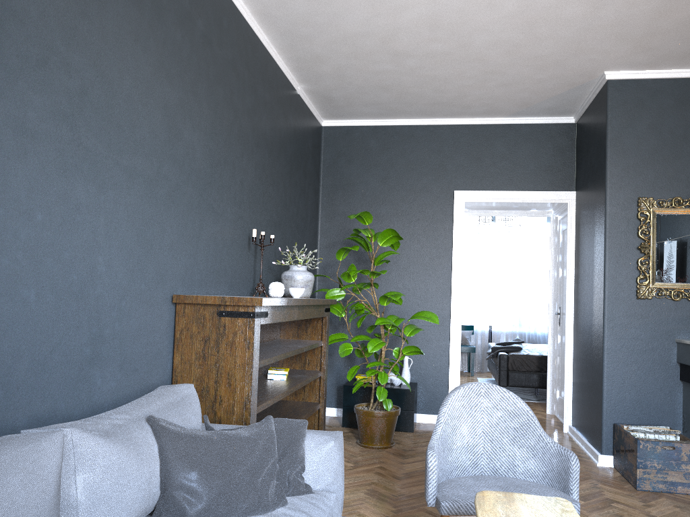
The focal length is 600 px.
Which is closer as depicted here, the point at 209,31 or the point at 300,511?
the point at 300,511

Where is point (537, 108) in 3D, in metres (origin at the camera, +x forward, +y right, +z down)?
(5.51, 1.78, -1.48)

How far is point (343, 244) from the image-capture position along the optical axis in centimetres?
607

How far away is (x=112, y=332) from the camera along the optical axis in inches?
94.7

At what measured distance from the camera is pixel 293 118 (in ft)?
16.6

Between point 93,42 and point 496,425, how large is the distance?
232cm

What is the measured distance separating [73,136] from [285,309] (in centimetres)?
157

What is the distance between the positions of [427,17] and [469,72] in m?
1.00

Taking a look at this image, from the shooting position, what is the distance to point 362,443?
189 inches

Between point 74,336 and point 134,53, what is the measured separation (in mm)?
1208

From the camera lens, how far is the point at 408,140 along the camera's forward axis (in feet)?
19.7

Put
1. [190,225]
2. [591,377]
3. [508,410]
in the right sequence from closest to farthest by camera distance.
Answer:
[508,410]
[190,225]
[591,377]

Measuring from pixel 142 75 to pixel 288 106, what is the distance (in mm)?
2405

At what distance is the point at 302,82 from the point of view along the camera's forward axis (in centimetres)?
508

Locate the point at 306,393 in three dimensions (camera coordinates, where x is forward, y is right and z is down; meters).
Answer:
(4.62, -0.29, 0.97)

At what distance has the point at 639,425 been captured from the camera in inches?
169

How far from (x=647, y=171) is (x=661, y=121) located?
15.7 inches

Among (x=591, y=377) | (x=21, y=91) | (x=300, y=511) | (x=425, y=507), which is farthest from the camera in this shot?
(x=591, y=377)

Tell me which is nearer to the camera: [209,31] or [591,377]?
[209,31]

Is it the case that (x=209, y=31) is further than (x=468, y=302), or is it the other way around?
(x=468, y=302)

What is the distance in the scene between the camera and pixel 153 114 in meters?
2.69

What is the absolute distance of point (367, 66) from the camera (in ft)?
15.4

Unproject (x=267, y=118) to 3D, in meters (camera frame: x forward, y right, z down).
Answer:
(4.35, -0.56, -1.09)
